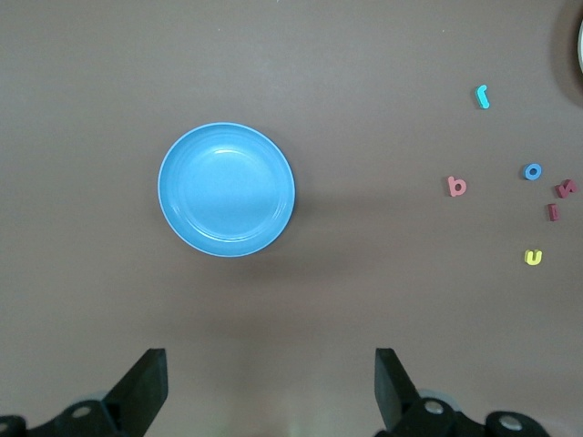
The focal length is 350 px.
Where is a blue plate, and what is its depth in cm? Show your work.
Position in the image: (225, 179)
Edge pixels: (158, 189), (294, 189)
Size in the image = 294 − 158 = 136 px
Real size ≈ 19.5 cm
Distance = focal length × real size ÷ size in the image = 350 × 19.5 ÷ 136 = 50.2 cm
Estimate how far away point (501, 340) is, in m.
0.609
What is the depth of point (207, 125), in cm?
48.3
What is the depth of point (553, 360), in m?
0.622
